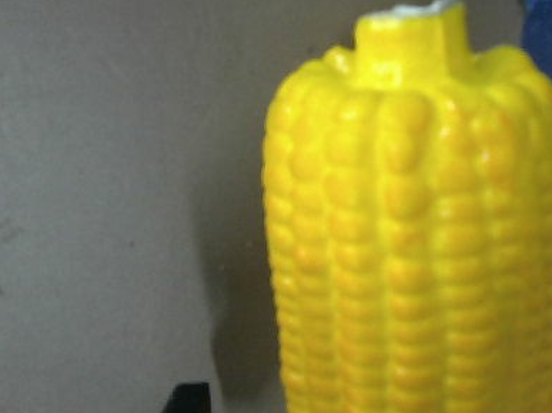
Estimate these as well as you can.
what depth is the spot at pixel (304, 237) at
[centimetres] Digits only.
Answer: 10
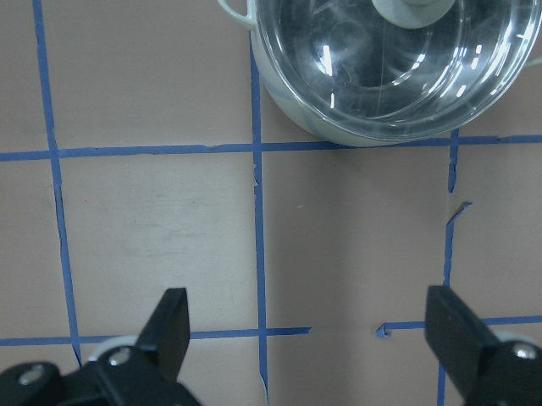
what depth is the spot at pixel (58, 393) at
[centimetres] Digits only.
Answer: 9
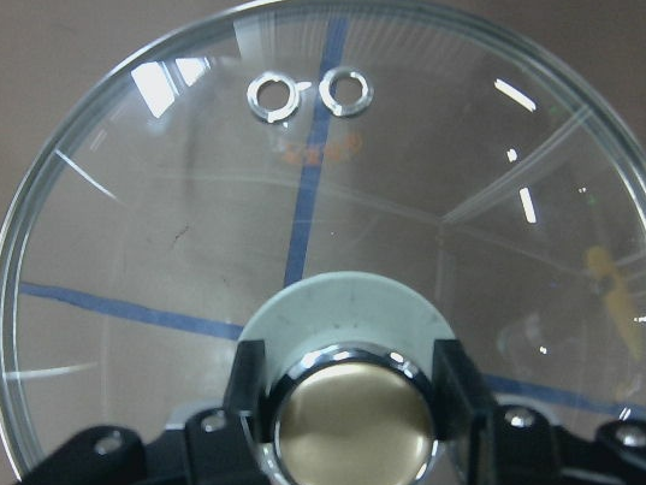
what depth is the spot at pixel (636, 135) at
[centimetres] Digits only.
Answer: 28
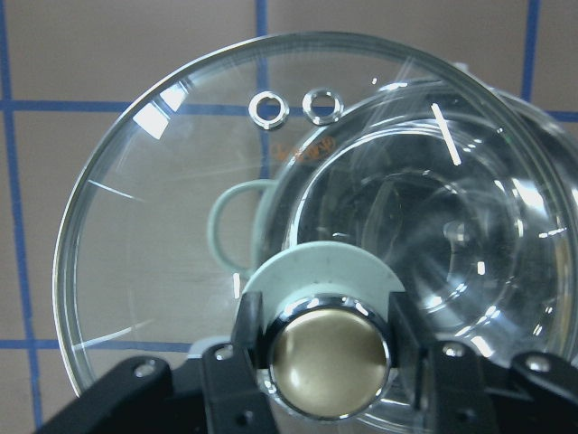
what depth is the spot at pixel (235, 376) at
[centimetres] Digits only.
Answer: 10
